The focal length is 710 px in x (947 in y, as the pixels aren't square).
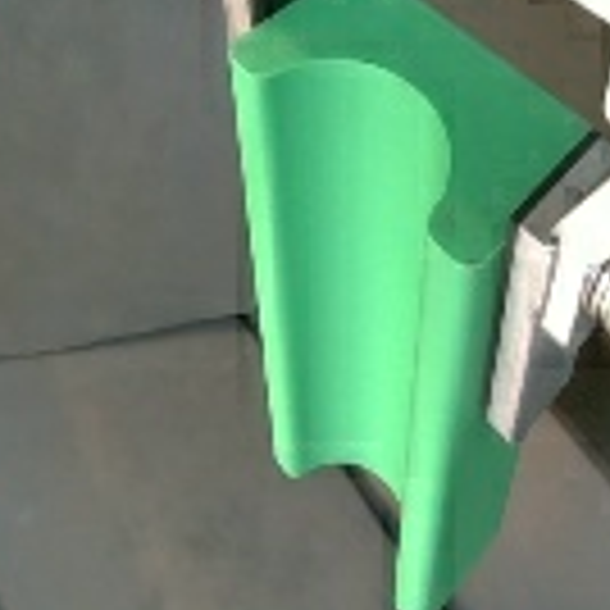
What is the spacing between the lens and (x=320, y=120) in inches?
5.43

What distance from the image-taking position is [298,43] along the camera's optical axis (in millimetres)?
136

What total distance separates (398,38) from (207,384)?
1.167 feet

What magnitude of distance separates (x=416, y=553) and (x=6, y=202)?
1.253 feet

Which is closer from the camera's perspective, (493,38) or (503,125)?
(503,125)

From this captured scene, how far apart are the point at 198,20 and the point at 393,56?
0.306 m

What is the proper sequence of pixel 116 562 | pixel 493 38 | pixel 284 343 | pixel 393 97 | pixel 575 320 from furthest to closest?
pixel 116 562, pixel 493 38, pixel 284 343, pixel 393 97, pixel 575 320

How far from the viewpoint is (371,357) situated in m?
0.167

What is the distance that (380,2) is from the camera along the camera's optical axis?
14.2cm

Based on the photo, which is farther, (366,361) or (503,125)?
(366,361)

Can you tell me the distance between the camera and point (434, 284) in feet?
0.356

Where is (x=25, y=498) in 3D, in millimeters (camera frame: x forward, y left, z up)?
(453, 174, -92)

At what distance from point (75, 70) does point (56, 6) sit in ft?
0.086

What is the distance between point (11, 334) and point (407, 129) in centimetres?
42.1

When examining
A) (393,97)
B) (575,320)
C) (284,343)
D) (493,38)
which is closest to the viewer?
(575,320)

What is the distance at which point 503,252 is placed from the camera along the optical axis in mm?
104

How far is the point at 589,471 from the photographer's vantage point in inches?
13.57

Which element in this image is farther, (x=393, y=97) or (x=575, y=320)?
(x=393, y=97)

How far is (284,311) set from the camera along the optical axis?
6.35 inches

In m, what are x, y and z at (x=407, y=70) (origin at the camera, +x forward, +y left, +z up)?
(0.130, -0.019, 0.031)

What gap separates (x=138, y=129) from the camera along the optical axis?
0.442 metres

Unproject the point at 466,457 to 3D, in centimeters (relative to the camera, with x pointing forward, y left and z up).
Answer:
(13.3, -3.1, -2.2)

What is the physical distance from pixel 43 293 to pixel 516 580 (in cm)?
32.7
